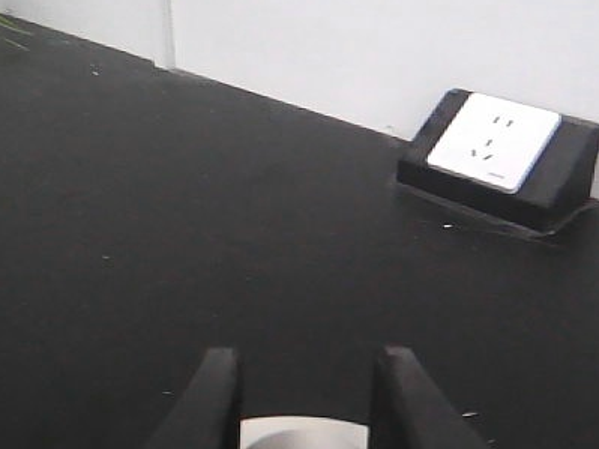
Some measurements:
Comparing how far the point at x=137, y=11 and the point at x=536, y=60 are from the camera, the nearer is the point at x=536, y=60.
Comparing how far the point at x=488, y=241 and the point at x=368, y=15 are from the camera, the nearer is the point at x=488, y=241.
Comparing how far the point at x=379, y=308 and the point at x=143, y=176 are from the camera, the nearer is the point at x=379, y=308.
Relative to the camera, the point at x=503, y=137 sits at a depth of 632 millimeters.
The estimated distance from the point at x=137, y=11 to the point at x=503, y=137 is 581 millimeters.
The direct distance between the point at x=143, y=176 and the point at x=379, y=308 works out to 294 millimeters.
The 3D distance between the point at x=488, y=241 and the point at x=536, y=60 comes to 174 millimeters.
